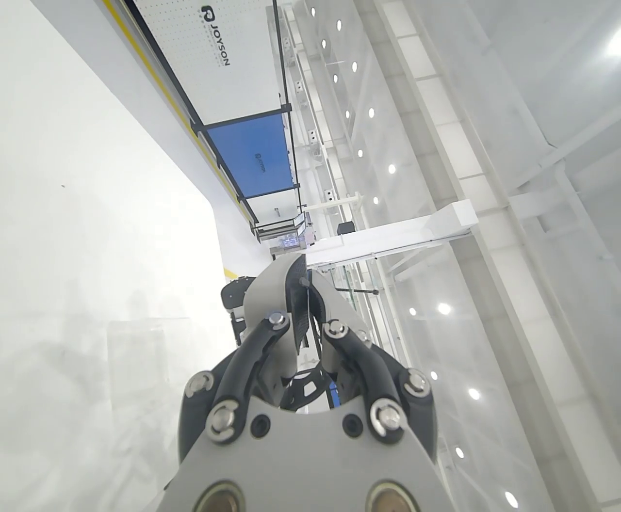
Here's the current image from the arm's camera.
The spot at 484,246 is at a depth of 8 ft.
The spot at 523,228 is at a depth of 8 ft.
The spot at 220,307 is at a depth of 2 ft.
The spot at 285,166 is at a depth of 10 ft.
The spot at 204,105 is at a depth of 7 ft.
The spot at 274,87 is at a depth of 7 ft.
